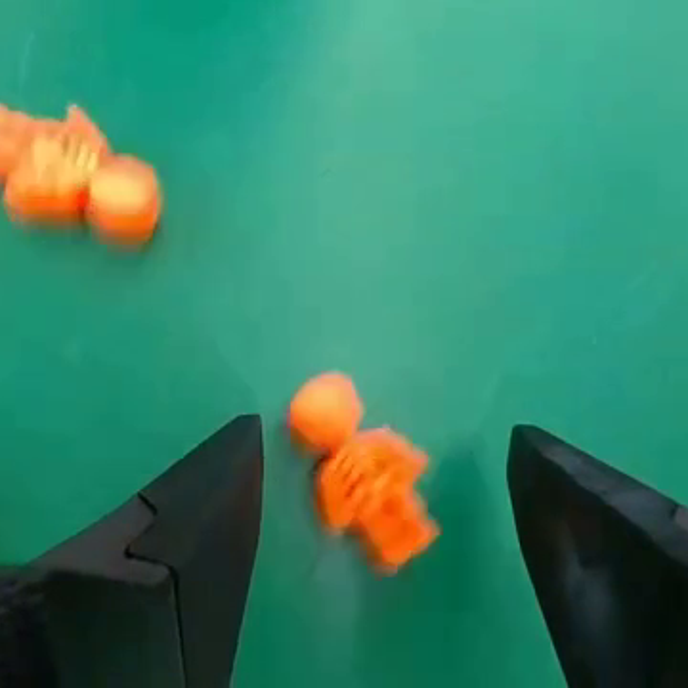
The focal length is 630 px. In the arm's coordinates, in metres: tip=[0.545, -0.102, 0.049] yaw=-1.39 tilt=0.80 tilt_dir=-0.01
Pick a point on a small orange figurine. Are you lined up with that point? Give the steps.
Small orange figurine: pixel (362, 476)
Spot straight below the gripper: (373, 460)
Offset right in the image: about -0.003 m
Offset up in the image: about -0.003 m
Image right, in the arm's axes = (cos(yaw), sin(yaw)) = (cos(-1.39), sin(-1.39)) = (0.180, -0.984)
Image up, in the arm's axes = (-sin(yaw), cos(yaw)) = (0.984, 0.180)
Move = offset right * image right + offset up * image up = -0.003 * (0.180, -0.984) + (-0.003) * (0.984, 0.180) = (-0.003, 0.002) m
New position = tip + move = (0.545, -0.102) + (-0.003, 0.002) = (0.542, -0.100) m
Length of the move = sqrt((-0.003)^2 + 0.002^2) = 0.004 m
Lined up (within 0.02 m)? 0.004 < 0.02, so yes
